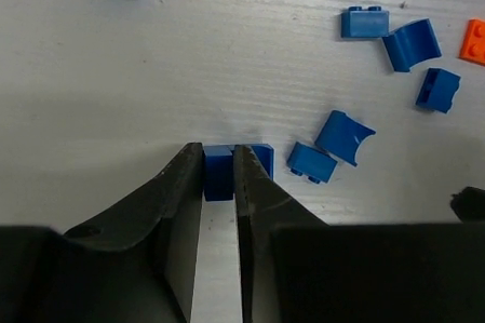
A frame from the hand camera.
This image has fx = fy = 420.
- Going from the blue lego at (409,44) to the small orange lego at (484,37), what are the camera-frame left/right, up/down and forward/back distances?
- 0.034 m right; 0.004 m up; 0.008 m forward
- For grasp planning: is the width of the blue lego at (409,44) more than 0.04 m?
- No
